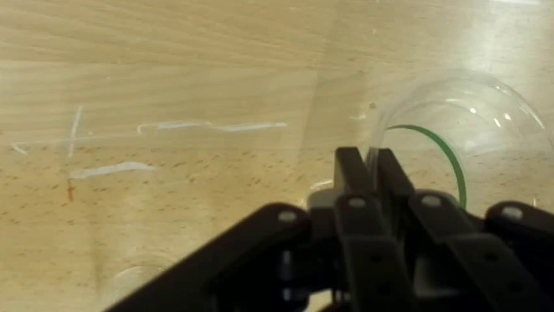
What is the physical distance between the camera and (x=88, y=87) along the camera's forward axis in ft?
0.783

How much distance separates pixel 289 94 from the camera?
25.1cm

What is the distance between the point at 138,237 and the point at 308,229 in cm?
16.9

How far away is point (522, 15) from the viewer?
0.828 feet

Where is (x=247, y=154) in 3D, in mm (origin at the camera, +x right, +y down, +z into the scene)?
(-16, -1, 259)

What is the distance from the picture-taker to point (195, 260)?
0.347 feet

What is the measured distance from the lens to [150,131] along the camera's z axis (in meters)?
0.249

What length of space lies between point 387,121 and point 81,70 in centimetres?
16.1

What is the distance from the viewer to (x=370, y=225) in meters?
0.116

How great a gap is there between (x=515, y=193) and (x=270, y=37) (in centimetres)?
17.8

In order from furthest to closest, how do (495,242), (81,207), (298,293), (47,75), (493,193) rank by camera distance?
1. (493,193)
2. (81,207)
3. (47,75)
4. (298,293)
5. (495,242)

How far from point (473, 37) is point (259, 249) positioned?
0.657ft

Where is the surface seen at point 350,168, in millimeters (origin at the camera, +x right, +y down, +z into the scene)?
(25, 4, 156)

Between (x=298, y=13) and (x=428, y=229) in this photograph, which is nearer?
(x=428, y=229)

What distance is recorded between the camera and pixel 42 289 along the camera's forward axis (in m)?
0.269

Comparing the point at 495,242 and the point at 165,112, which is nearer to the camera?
the point at 495,242

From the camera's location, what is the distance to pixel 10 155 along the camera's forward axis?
24.5 cm

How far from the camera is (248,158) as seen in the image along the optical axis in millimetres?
259

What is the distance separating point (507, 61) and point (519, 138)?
4.8cm

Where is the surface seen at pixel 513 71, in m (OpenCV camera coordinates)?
(0.134, -0.048, 0.262)

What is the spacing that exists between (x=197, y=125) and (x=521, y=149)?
190 millimetres

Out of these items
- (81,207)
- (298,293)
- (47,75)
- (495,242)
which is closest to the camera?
(495,242)
